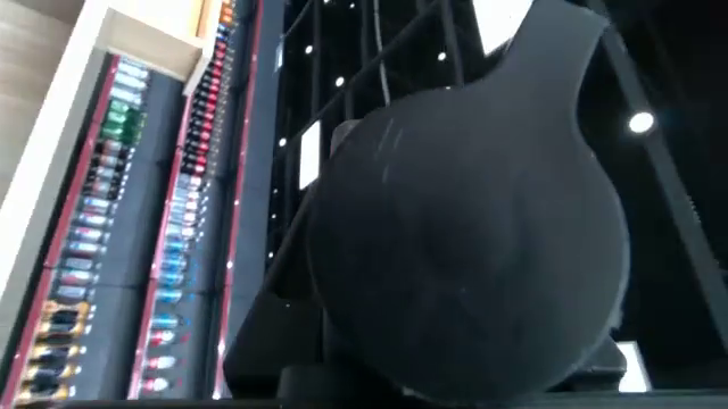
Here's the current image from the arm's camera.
Estimate the camera's range to pixel column 5, row 85. In m, please. Tell me briefly.
=> The scene depth at pixel column 5, row 85 is 0.54 m.
Does the gap between the lens and pixel column 72, row 248 exceed 2.4 m?
=> no
Is pixel column 71, row 269 more than 4 m from where the picture was taken?
=> no
What's the depth to pixel column 80, row 236, in m? Answer in a sentence.
=> Seen from the camera, pixel column 80, row 236 lies at a depth of 1.82 m.
